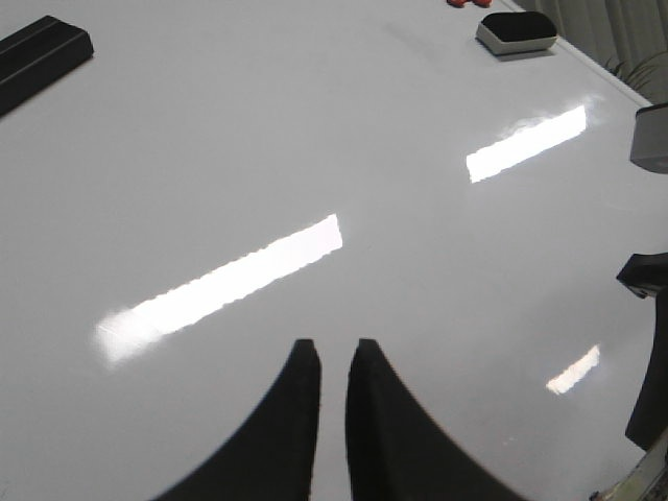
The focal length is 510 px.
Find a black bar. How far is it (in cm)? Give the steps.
Pixel: (42, 47)
Endpoints: (16, 32), (50, 85)
Apparent span = sqrt((50 - 16)^2 + (85 - 32)^2) = 63 px
Physical span: about 5.6 cm
Depth = focal length * physical span / apparent span = 510 * 5.6 / 63 = 45.3 cm
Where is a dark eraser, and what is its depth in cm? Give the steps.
Pixel: (514, 31)
Endpoints: (476, 34), (557, 34)
Apparent span = 557 - 476 = 81 px
Physical span: about 11.0 cm
Depth = focal length * physical span / apparent span = 510 * 11.0 / 81 = 69.3 cm
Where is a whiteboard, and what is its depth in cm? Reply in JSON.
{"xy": [262, 137], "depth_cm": 49.8}
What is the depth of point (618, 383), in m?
0.395
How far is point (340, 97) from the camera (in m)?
0.561
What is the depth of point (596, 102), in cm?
64.7
